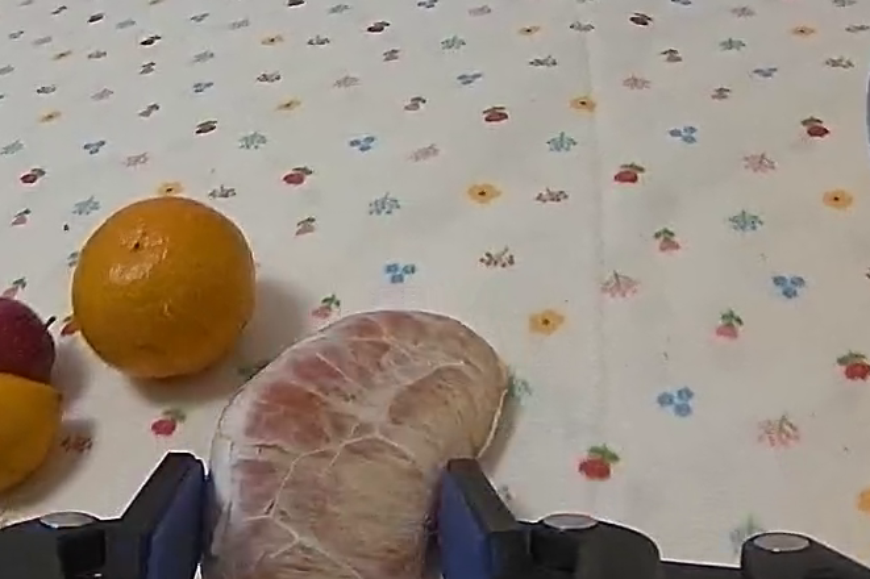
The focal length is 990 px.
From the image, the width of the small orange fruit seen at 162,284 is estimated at 3.8 cm.
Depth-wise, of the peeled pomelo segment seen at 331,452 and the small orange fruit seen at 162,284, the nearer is the peeled pomelo segment.
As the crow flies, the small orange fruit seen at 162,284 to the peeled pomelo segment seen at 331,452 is 7.1 cm.
